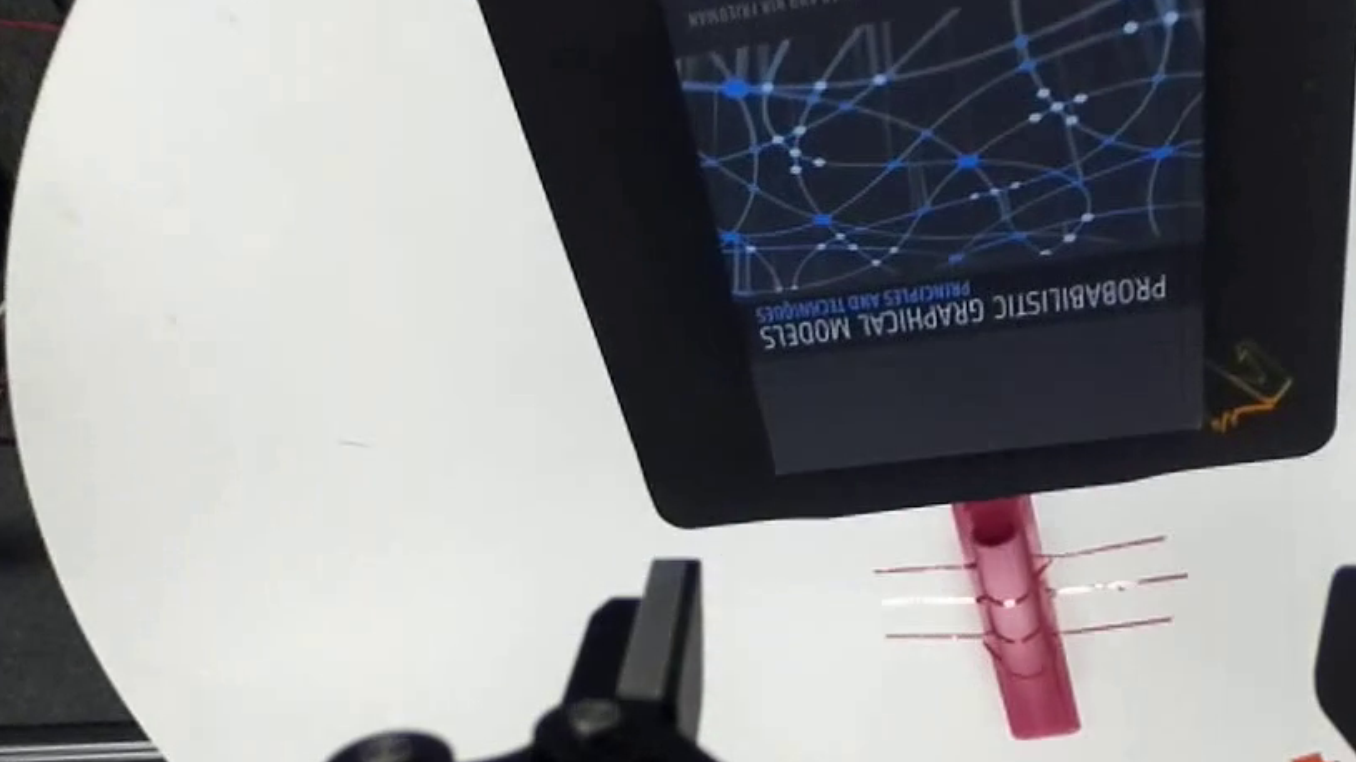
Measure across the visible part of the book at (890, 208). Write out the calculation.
Physical span ≈ 20.7 cm
Edges: (714, 246), (1202, 143)
Apparent span = √((1202 − 714)² + (246 − 143)²) = 499 px
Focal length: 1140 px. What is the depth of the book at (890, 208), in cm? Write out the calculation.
Distance from the camera = focal length × physical span ÷ apparent span = 1140 × 20.7 ÷ 499 = 47.3 cm
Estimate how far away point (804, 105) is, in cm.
46.7
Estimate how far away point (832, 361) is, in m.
0.531
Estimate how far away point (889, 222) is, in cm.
49.0
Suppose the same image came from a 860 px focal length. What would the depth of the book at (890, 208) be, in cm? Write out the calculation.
Distance from the camera = focal length × physical span ÷ apparent span = 860 × 20.7 ÷ 499 = 35.7 cm
